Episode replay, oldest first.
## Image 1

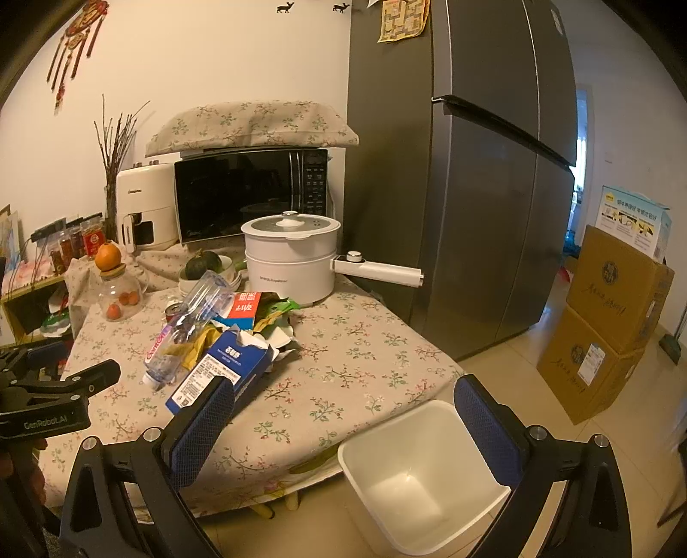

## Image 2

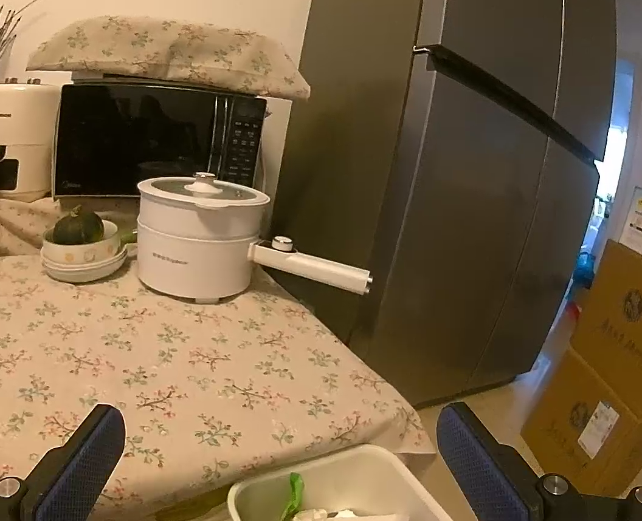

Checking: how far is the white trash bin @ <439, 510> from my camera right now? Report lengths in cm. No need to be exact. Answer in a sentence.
Seen from the camera, the white trash bin @ <439, 510> lies at a depth of 35 centimetres.
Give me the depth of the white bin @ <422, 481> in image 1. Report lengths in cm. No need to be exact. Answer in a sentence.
The distance between the camera and the white bin @ <422, 481> in image 1 comes out to 49 centimetres.
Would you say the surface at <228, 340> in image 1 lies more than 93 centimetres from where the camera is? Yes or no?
No.
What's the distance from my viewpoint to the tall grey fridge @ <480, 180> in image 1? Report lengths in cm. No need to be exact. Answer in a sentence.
The distance between the camera and the tall grey fridge @ <480, 180> in image 1 comes out to 55 centimetres.
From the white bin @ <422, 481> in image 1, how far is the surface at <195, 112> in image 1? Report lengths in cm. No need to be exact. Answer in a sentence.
A straight line from the white bin @ <422, 481> in image 1 to the surface at <195, 112> in image 1 would be 108 centimetres long.
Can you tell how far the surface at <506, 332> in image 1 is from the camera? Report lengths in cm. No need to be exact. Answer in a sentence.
The surface at <506, 332> in image 1 lies at roughly 95 centimetres from the camera.
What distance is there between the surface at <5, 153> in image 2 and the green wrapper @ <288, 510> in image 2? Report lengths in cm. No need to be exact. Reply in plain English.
Straight-line distance, the surface at <5, 153> in image 2 to the green wrapper @ <288, 510> in image 2: 89 centimetres.
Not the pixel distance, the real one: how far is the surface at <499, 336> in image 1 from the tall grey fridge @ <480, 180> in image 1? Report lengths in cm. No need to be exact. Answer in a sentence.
As the crow flies, the surface at <499, 336> in image 1 to the tall grey fridge @ <480, 180> in image 1 is 65 centimetres.
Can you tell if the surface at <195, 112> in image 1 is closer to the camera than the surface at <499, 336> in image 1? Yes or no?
Yes.
